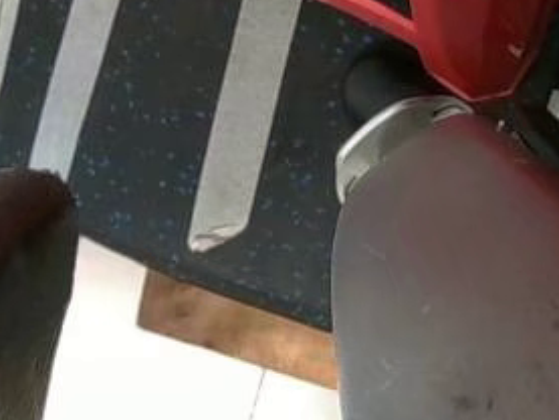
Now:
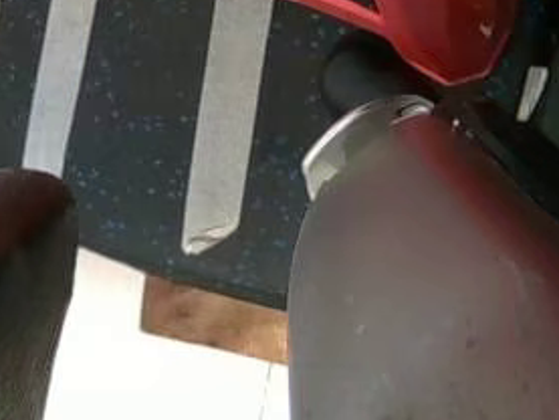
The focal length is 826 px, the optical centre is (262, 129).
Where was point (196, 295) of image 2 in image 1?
[197, 295]
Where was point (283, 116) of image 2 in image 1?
[301, 119]
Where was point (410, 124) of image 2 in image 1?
[452, 122]
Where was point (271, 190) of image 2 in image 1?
[283, 193]
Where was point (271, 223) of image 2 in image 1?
[280, 226]
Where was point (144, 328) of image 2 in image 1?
[141, 324]
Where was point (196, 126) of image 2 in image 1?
[212, 123]
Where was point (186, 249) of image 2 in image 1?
[192, 246]
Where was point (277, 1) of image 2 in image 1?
[306, 2]
